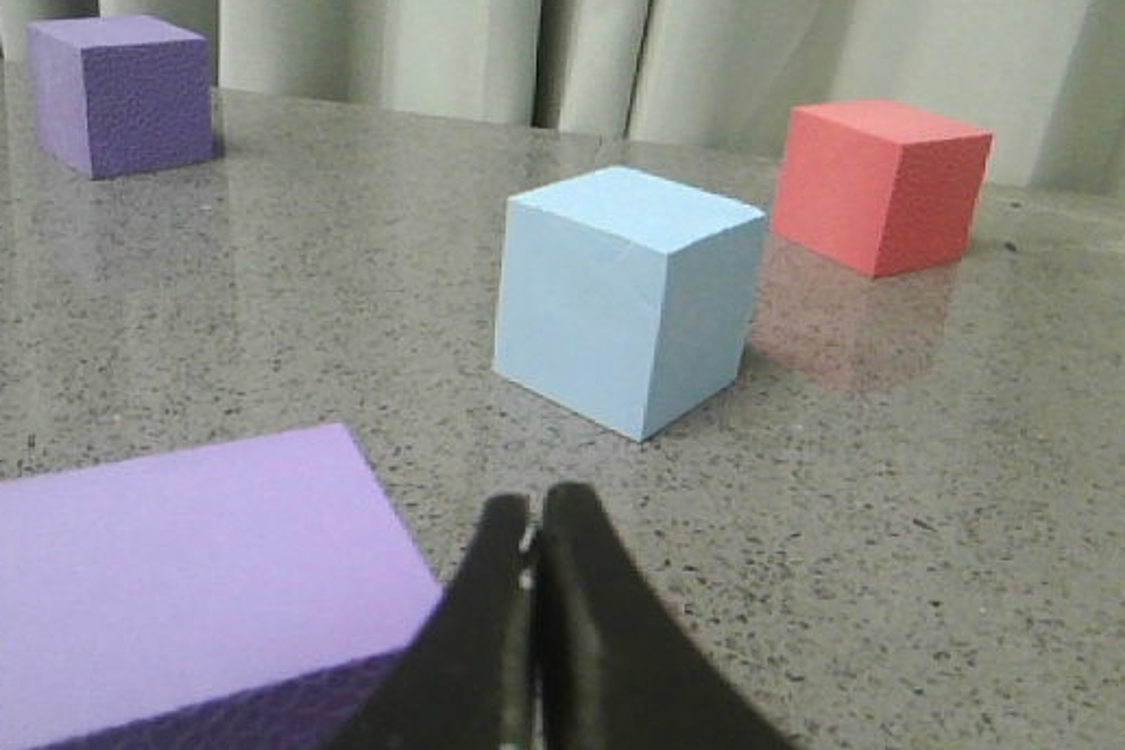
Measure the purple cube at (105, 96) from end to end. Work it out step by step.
True size ≈ 7.8 cm
Endpoints: (35, 101), (207, 91)
Size in pixels = sqrt((207 - 35)^2 + (101 - 91)^2) = 172 px
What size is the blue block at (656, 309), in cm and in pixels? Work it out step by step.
True size ≈ 8.3 cm
Endpoints: (501, 275), (746, 329)
Size in pixels = sqrt((746 - 501)^2 + (329 - 275)^2) = 251 px
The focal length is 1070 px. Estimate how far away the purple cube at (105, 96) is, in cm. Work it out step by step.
Depth = focal length * true size / size in pixels = 1070 * 7.8 / 172 = 48.5 cm
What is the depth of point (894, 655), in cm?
24.5
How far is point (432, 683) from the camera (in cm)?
7.8
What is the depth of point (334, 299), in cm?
39.5
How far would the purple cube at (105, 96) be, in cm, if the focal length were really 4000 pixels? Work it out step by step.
Depth = focal length * true size / size in pixels = 4000 * 7.8 / 172 = 181.4 cm
